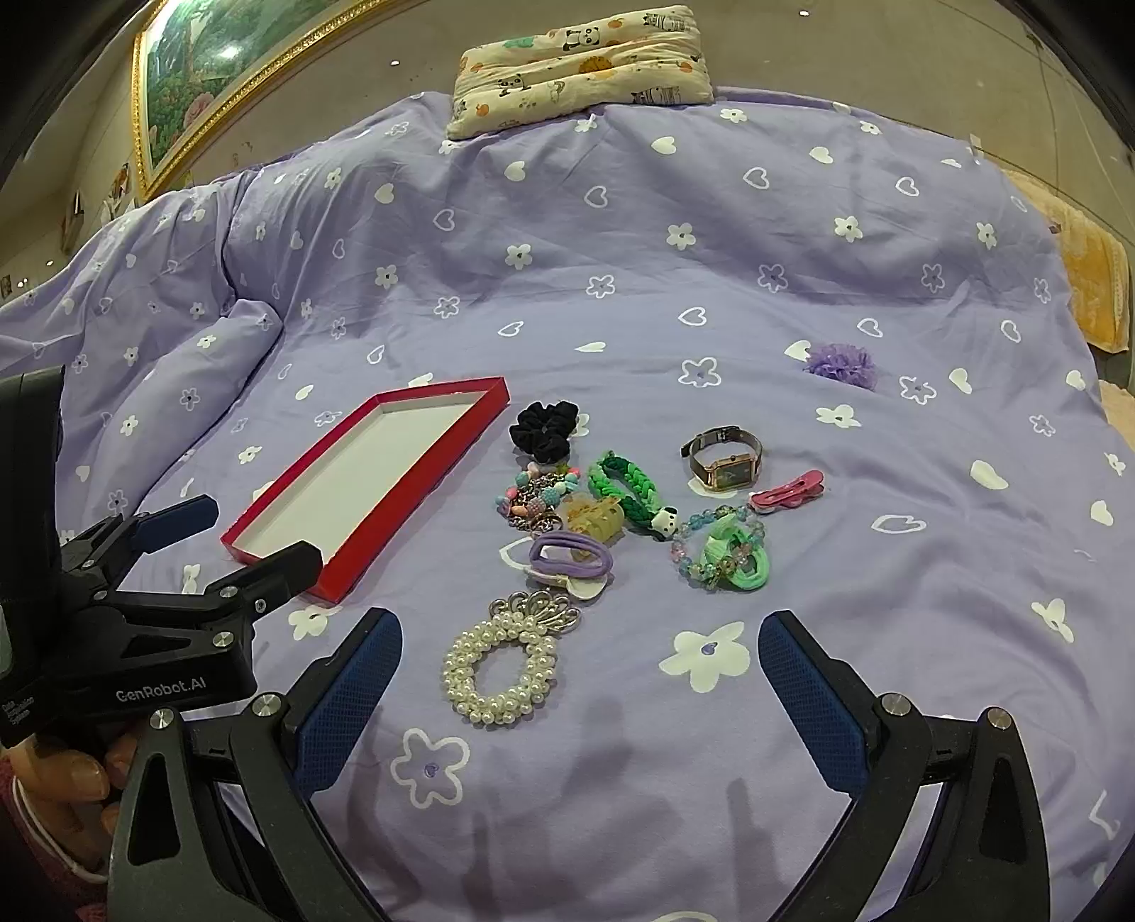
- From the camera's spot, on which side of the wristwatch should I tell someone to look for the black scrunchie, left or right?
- left
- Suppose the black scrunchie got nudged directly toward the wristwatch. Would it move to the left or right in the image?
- right
